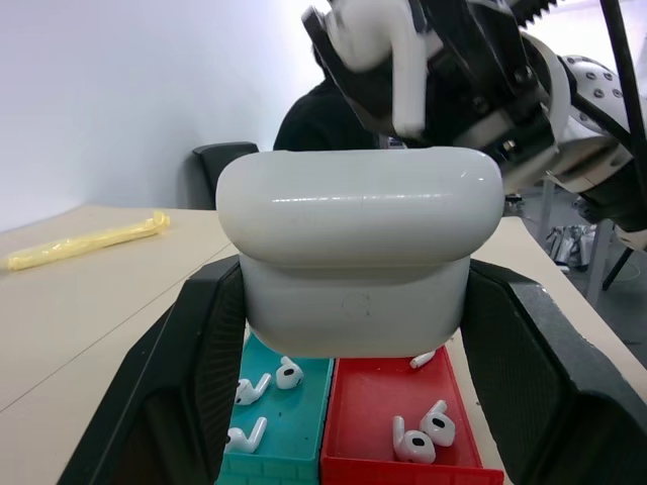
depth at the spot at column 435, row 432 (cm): 21.4
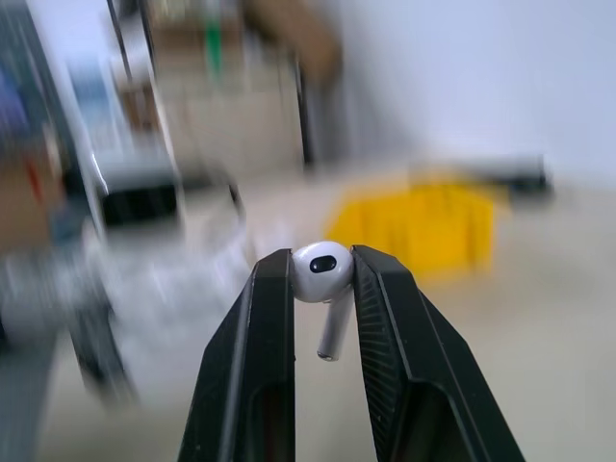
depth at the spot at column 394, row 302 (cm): 7.0
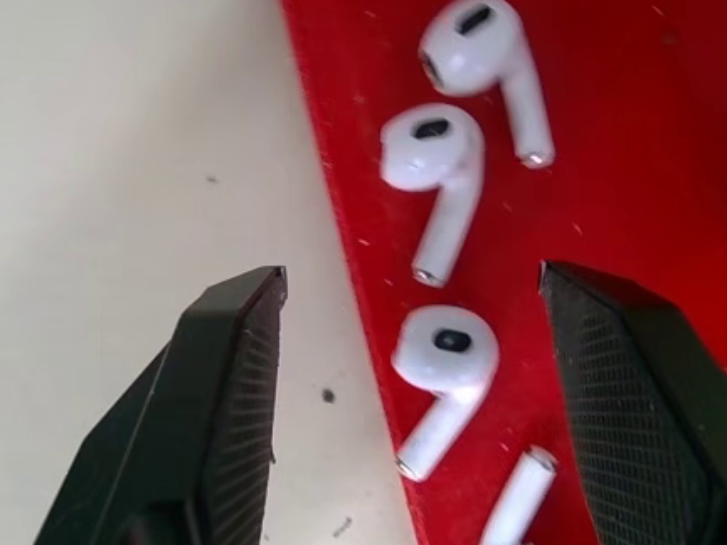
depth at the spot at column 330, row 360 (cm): 13.5
